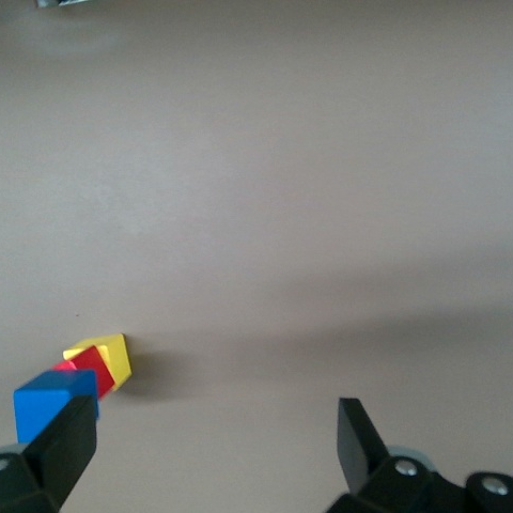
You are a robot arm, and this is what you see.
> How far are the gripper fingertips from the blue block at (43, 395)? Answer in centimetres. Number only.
24.2
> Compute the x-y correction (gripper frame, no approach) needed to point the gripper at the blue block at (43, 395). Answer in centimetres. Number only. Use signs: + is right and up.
[-15.7, -7.4]
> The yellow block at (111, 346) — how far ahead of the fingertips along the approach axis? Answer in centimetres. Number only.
27.7
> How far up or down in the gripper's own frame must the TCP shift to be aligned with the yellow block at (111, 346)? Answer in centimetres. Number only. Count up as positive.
-6.8
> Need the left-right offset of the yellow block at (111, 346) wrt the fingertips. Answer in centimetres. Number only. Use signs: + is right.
-13.4
